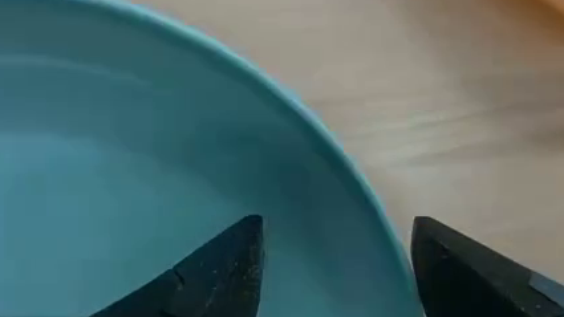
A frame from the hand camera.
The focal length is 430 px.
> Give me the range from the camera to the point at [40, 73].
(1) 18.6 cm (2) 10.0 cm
2
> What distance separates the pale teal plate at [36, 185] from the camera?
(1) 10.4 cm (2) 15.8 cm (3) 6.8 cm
1
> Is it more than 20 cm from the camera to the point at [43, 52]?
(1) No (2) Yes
1
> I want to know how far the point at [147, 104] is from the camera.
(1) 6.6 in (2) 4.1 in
2
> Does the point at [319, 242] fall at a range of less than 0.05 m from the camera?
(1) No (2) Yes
1
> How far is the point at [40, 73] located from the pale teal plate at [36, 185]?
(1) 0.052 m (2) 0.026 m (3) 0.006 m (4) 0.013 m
2
